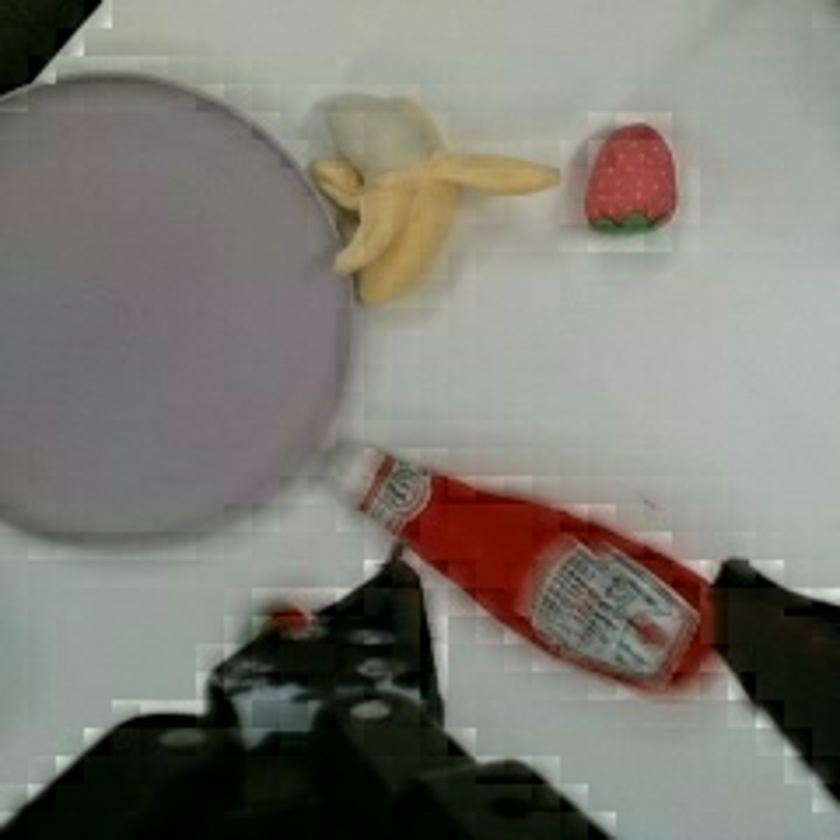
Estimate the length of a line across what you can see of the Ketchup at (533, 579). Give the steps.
Actual size ≈ 6.9 cm
Edge pixels: (511, 632), (563, 509)
Apparent size = √((563 − 511)² + (632 − 509)²) = 134 px
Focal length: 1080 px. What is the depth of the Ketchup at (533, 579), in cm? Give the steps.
Depth = focal length × actual size / apparent size = 1080 × 6.9 / 134 = 55.6 cm
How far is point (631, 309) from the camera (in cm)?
59.5
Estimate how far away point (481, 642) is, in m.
0.586
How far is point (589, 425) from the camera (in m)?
0.592
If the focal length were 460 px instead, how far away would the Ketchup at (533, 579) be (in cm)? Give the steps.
Depth = focal length × actual size / apparent size = 460 × 6.9 / 134 = 23.7 cm
